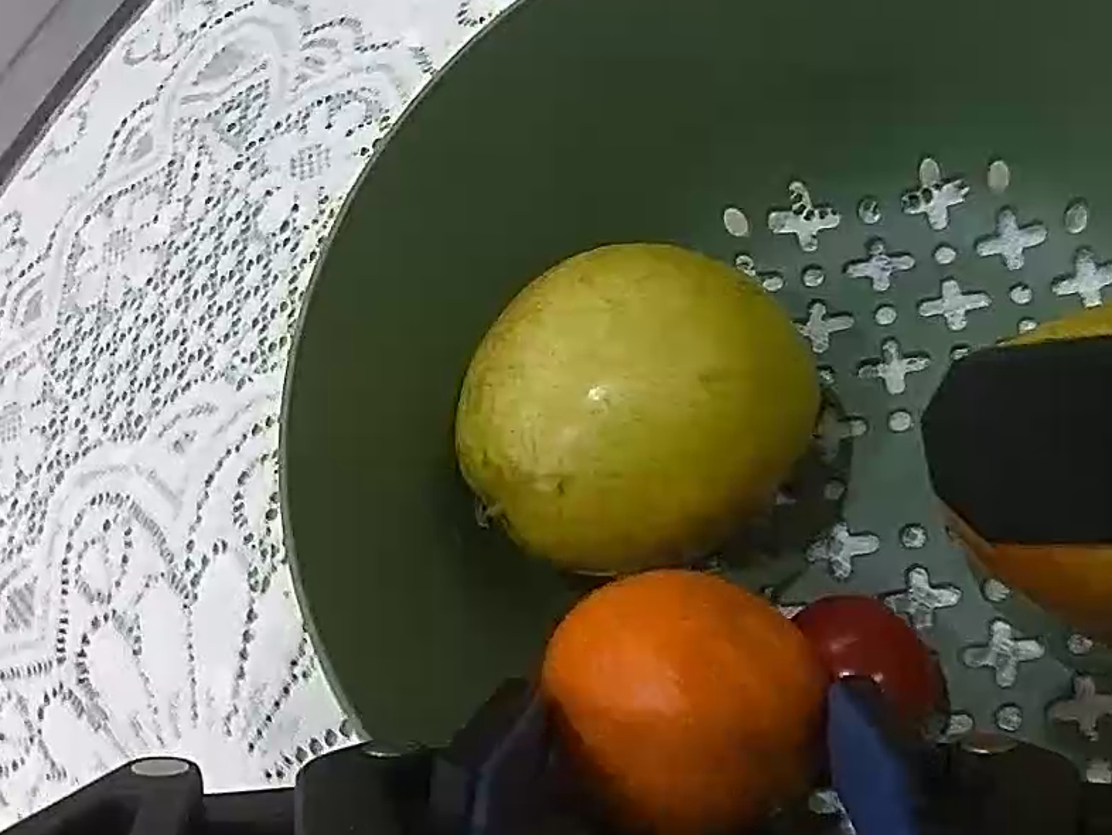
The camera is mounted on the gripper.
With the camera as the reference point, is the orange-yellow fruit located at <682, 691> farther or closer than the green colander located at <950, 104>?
closer
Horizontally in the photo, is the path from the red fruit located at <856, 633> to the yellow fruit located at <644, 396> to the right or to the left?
left
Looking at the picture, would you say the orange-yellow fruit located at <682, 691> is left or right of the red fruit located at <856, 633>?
left
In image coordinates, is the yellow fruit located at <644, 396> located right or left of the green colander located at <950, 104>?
left
